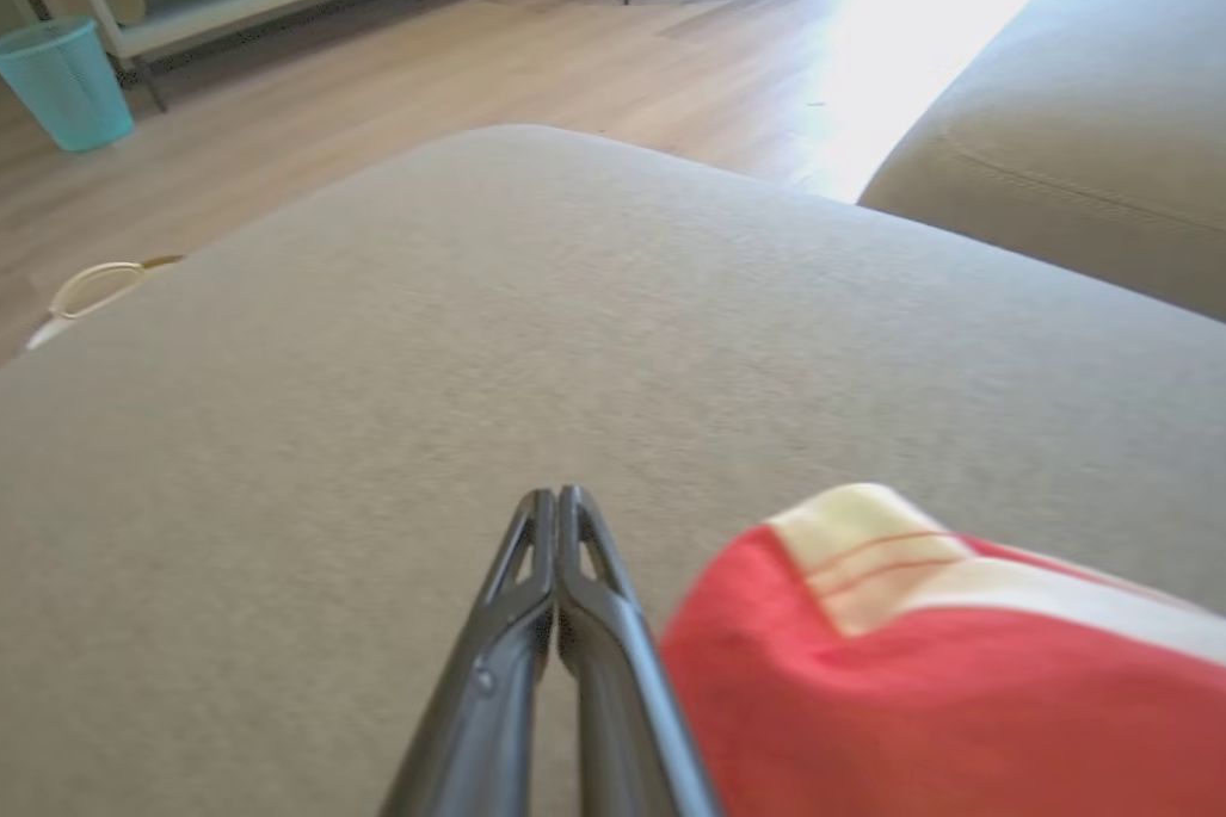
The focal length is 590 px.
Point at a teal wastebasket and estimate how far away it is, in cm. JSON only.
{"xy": [62, 78], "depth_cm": 131.1}
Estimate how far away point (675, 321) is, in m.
0.23
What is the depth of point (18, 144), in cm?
154.5
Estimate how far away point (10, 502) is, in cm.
22.4
